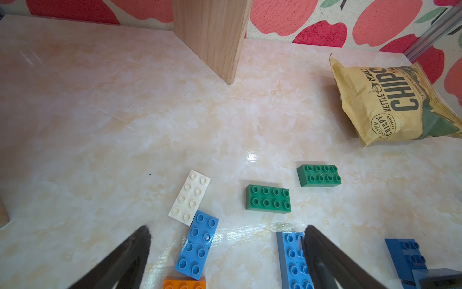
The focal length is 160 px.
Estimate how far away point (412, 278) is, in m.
0.218
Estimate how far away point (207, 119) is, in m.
0.306
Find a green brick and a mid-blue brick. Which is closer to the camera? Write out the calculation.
Green brick: at (268, 199), depth ≈ 23.8 cm
Mid-blue brick: at (196, 247), depth ≈ 19.6 cm
Compare the depths: 19.6 < 23.8
Answer: mid-blue brick
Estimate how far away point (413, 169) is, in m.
0.334
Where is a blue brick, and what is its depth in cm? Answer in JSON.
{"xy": [403, 248], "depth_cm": 23.4}
